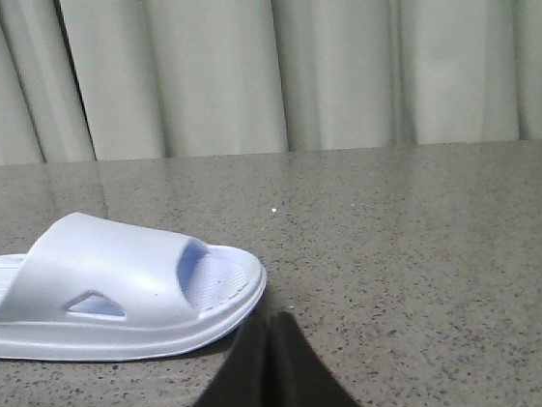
How far does the hand need to go straight ahead to be even with the slipper (cm)? 12.1 centimeters.
Side offset from my fingertips to the slipper (cm)? Left: 8.5 centimeters.
